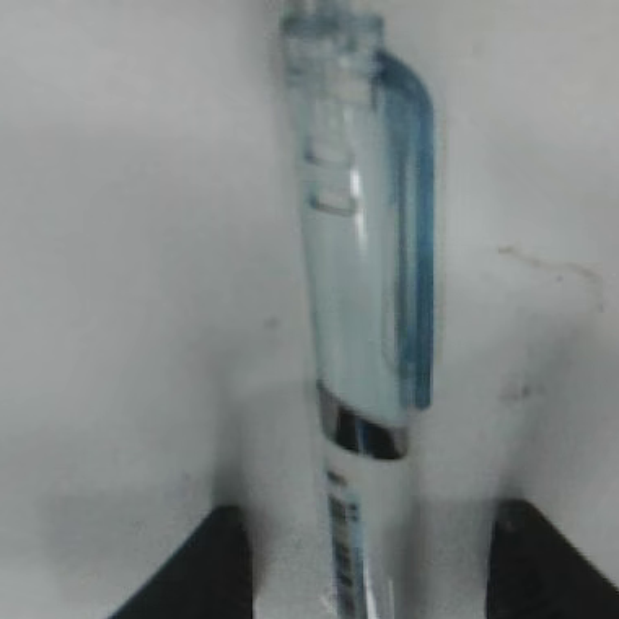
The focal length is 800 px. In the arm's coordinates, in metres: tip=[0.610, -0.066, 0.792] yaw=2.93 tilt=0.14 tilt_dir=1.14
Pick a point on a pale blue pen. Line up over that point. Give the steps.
Pale blue pen: pixel (362, 113)
Spot straight below the gripper: (363, 527)
Offset right in the image ~ -0.001 m
Offset up in the image ~ 0.063 m
Image right, in the arm's axes = (cos(yaw), sin(yaw)) = (cos(2.93), sin(2.93)) = (-0.978, 0.210)
Image up, in the arm's axes = (-sin(yaw), cos(yaw)) = (-0.210, -0.978)
Move = offset right * image right + offset up * image up = -0.001 * (-0.978, 0.210) + 0.063 * (-0.210, -0.978) = (-0.012, -0.062) m
Target = tip + move = (0.610, -0.066) + (-0.012, -0.062) = (0.598, -0.128) m
Length of the move = sqrt((-0.012)**2 + (-0.062)**2) = 0.063 m
Lined up before the move (within 0.02 m)? 0.063 >= 0.02, so no
